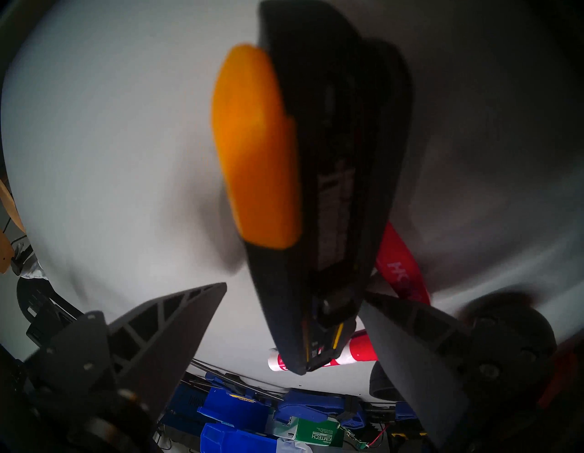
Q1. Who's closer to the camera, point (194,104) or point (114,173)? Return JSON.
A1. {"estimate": "point (194,104)"}

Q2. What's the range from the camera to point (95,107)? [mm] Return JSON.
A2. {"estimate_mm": 73}

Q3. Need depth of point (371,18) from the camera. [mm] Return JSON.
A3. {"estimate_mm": 43}

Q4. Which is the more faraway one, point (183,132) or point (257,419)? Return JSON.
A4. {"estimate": "point (257,419)"}

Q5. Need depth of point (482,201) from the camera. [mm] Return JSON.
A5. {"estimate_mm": 67}

